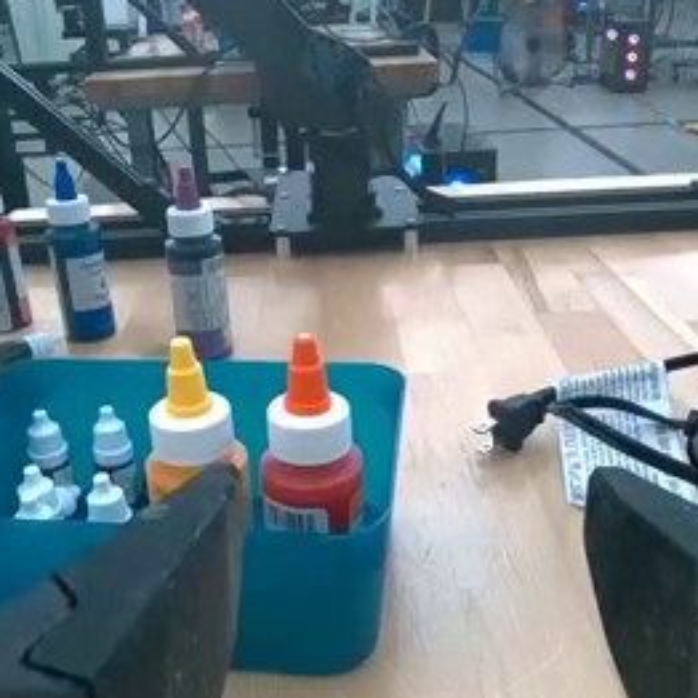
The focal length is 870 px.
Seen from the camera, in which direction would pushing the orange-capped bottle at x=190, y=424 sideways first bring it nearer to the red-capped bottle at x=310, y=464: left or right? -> right
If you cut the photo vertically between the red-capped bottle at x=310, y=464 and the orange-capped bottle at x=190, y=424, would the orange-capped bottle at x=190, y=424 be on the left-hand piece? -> yes
